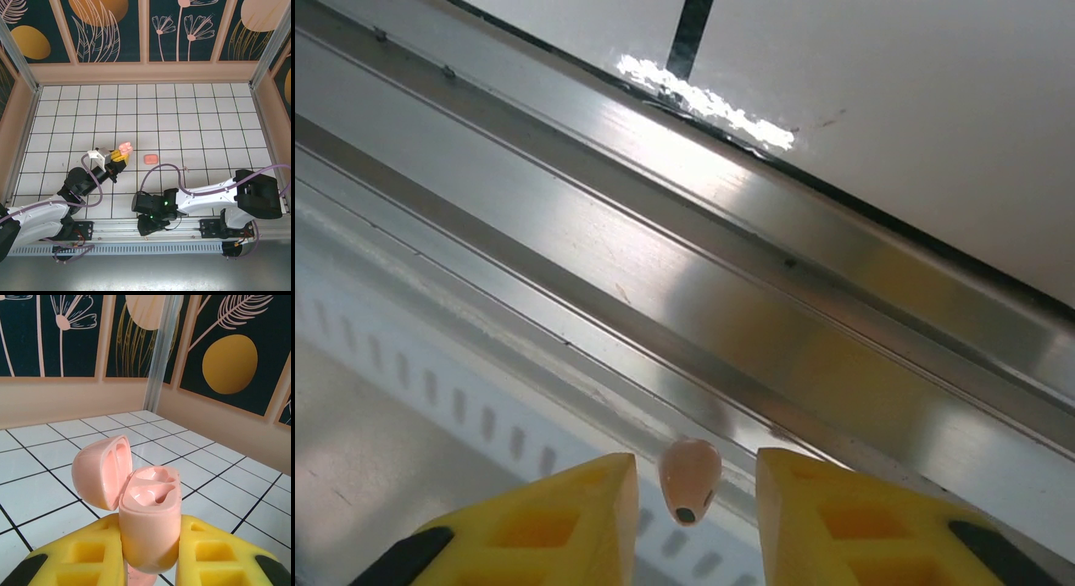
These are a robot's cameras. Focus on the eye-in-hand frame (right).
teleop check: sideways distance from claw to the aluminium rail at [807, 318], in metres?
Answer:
right: 0.019m
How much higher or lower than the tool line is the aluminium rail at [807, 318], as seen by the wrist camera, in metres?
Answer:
up: 0.032m
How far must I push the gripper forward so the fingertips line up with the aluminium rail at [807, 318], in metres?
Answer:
0.006m
